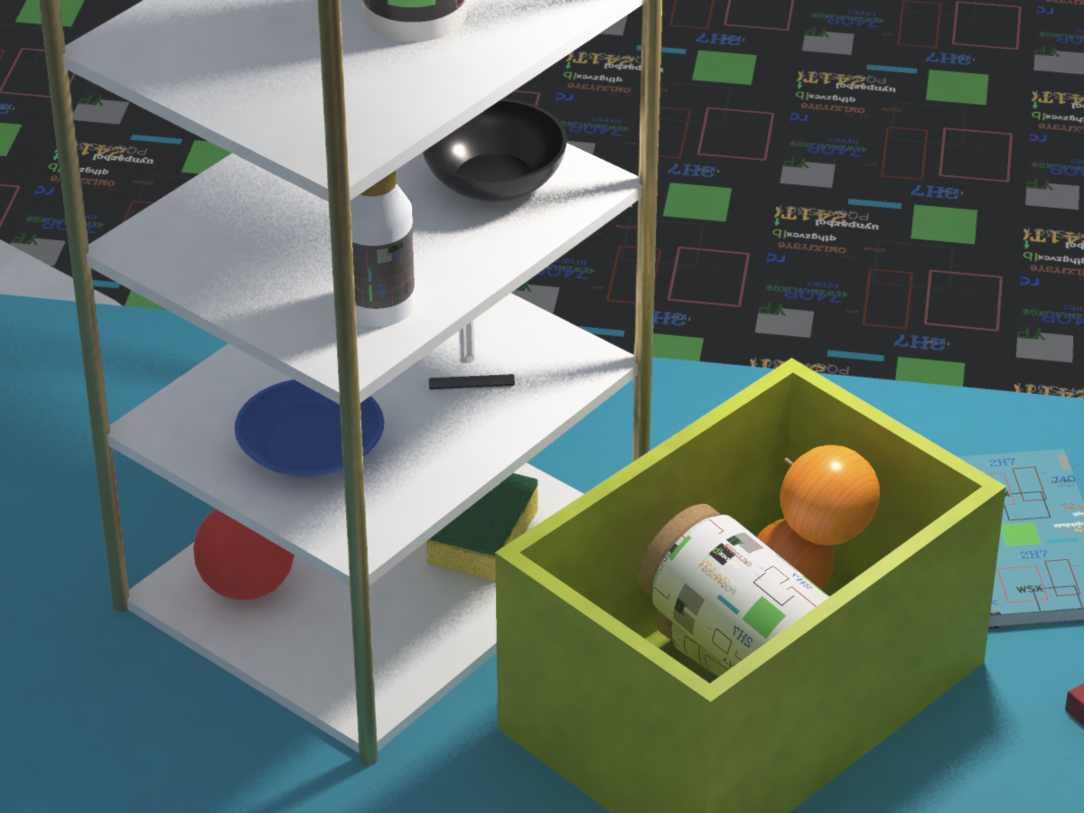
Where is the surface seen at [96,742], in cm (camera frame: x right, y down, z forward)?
(-31.6, 23.9, 220.5)

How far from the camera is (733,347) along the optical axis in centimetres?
357.3

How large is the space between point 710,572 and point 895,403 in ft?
1.39

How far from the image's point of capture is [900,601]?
212.3cm

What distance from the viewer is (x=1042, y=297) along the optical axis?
11.955ft

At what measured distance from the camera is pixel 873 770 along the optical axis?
85.96 inches

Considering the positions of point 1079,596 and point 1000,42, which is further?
point 1000,42

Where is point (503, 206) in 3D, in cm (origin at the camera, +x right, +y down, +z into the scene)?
(-2.6, -13.8, 214.2)

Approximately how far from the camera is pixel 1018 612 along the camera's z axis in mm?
2286

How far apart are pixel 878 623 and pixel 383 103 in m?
0.50

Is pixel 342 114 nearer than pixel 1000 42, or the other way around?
pixel 342 114

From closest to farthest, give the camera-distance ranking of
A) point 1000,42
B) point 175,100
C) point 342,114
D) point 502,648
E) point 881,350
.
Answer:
point 342,114, point 175,100, point 502,648, point 881,350, point 1000,42

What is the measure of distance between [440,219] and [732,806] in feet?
1.46

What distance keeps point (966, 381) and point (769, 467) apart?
4.168ft

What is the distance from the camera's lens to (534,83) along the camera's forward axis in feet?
13.10

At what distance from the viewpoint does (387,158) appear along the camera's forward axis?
1.91 m

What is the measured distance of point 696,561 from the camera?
2130 mm
